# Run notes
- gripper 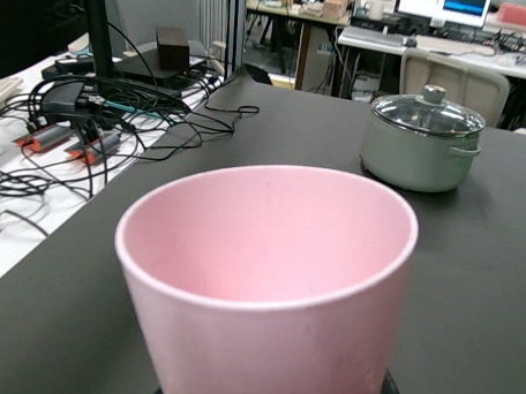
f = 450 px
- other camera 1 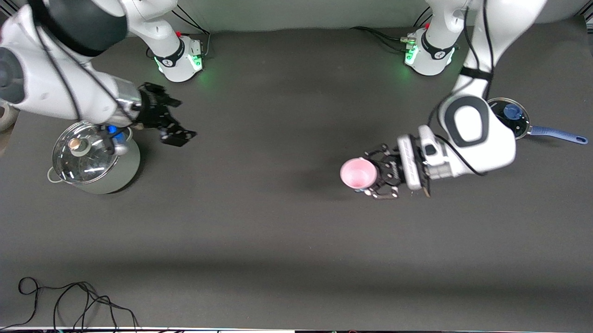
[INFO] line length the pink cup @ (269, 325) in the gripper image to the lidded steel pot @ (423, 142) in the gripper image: 83.0 cm
